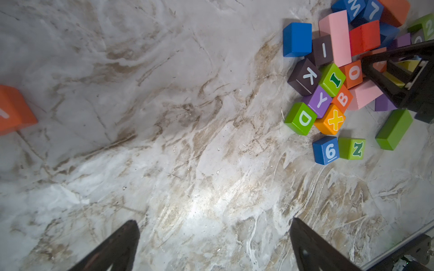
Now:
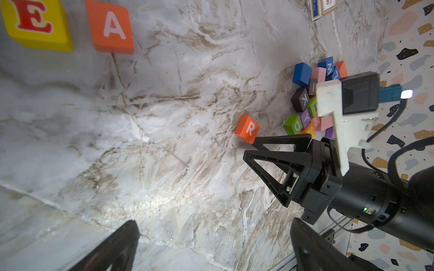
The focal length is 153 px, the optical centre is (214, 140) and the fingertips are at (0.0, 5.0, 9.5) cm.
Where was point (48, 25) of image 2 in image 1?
out of view
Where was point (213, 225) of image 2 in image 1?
[204, 267]
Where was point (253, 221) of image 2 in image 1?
[264, 252]
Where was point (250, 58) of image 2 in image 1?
[197, 57]
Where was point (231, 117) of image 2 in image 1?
[190, 141]
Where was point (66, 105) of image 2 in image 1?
out of view
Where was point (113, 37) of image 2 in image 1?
out of view
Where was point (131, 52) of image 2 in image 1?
[35, 121]
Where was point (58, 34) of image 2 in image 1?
out of view
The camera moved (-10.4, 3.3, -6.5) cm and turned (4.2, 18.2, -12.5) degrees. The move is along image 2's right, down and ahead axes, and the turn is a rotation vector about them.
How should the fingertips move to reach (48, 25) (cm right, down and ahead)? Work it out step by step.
Match in image 1: out of view, so can't triangulate
Estimated depth ~ 10.4 cm
Right of the camera ~ -11.3 cm
Down from the camera ~ -7.4 cm
Offset = (right, down, depth) - fingertips = (-11.3, -7.4, 10.4) - (0.0, 5.0, 9.5) = (-11.3, -12.4, 0.9) cm
Between the fingers? no
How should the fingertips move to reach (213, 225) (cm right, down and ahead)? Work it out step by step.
Match in image 1: (204, 267)
Lens distortion: small
Corrected for the turn = (204, 267) rotated by (-4.2, -18.2, 12.5) degrees = (115, 291)
Disparity in x = 115 - 213 = -98 px
Pixels from centre = 115 - 214 = -99 px
Depth = (focal length * move right - pixels from centre * move ahead) / disparity = (153 * (-10.4) - (-99) * (-6.5)) / (-98) = (-1591.2 - 643.5) / (-98) = -2234.7 / (-98) = 22.8 cm
Right of the camera ~ -0.1 cm
Down from the camera ~ 11.8 cm
Offset = (right, down, depth) - fingertips = (-0.1, 11.8, 22.8) - (0.0, 5.0, 9.5) = (-0.1, 6.8, 13.3) cm
Between the fingers? no
